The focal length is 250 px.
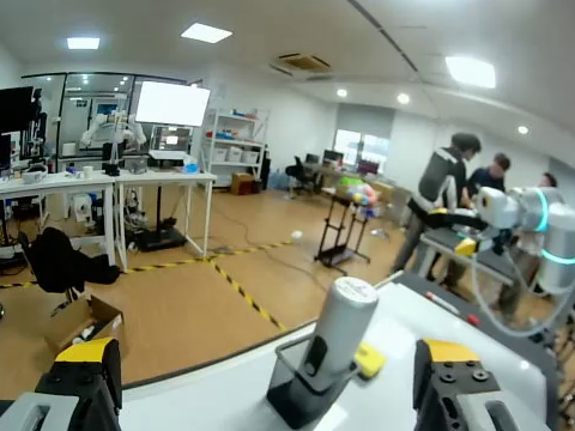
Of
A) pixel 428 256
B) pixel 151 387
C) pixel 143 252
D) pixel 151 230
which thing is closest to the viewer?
pixel 151 387

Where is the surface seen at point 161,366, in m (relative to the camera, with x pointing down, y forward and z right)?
(0.750, 0.983, -0.622)

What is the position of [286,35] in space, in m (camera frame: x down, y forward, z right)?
(-2.425, 2.778, 0.036)

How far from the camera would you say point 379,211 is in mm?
4949

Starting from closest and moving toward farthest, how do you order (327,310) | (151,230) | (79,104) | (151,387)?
(327,310)
(151,387)
(151,230)
(79,104)

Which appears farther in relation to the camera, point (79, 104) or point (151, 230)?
point (79, 104)

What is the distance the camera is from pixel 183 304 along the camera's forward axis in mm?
1499

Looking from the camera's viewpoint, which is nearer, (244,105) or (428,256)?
(428,256)

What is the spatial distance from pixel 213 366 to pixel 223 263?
188.9 centimetres

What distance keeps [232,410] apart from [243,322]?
1.318 m

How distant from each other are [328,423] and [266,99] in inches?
211.62

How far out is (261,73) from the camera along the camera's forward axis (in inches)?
182.48

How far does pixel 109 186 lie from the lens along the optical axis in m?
1.387

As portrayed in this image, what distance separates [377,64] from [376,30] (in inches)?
40.85

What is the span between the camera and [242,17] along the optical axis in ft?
7.688

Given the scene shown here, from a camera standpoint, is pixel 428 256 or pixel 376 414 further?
pixel 428 256

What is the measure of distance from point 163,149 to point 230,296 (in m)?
1.348

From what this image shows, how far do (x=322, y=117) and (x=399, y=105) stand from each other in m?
1.880

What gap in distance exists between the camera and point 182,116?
192.7cm

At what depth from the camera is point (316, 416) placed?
0.234 m

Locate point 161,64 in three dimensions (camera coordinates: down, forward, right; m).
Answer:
(-3.255, 4.153, -2.560)

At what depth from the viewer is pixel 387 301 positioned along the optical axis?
583mm

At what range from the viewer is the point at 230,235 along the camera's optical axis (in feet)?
9.072
